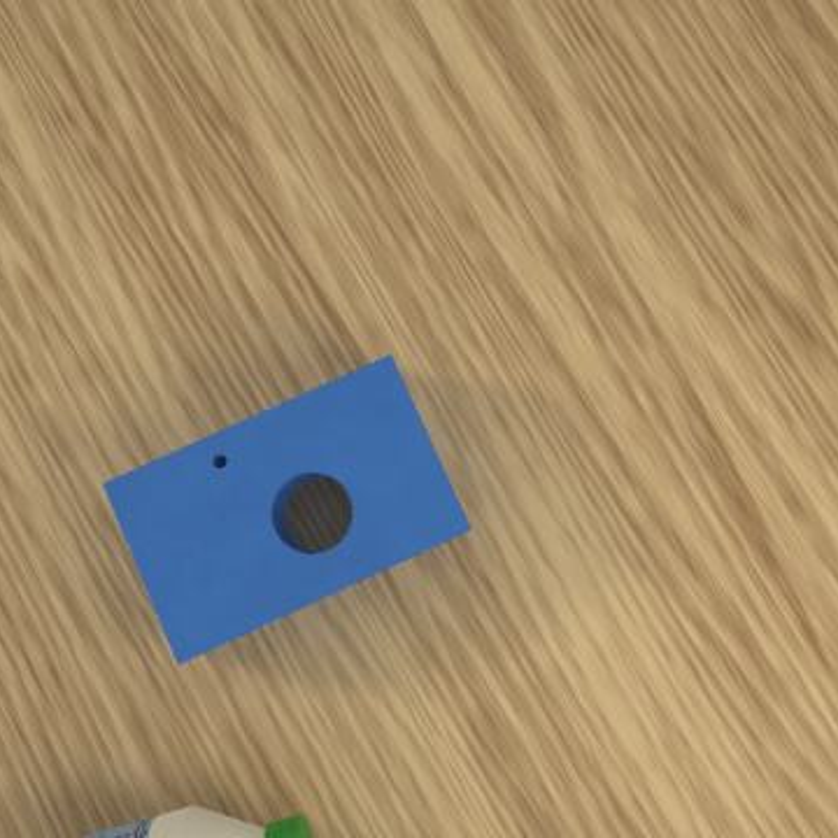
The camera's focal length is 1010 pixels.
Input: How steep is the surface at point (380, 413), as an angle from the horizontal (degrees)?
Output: 0 degrees
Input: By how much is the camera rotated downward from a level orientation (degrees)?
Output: 83 degrees
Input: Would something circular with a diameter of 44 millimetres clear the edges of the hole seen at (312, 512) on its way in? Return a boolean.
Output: False
